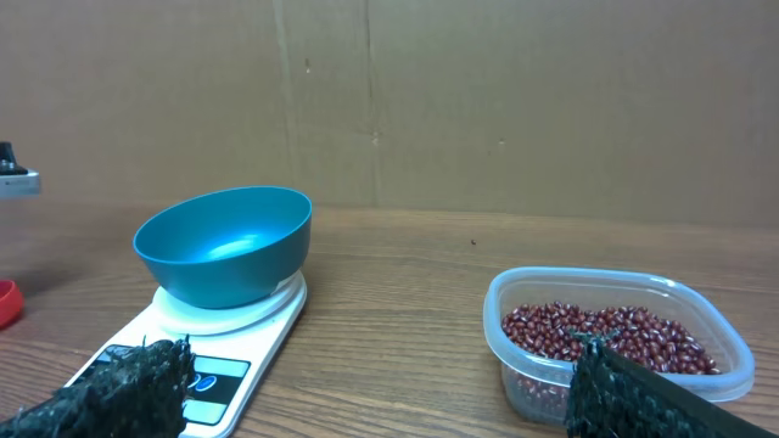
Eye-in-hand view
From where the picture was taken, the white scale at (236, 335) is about thirty-five centimetres away.
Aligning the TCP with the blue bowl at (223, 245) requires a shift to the left.
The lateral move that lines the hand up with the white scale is thirteen centimetres left.
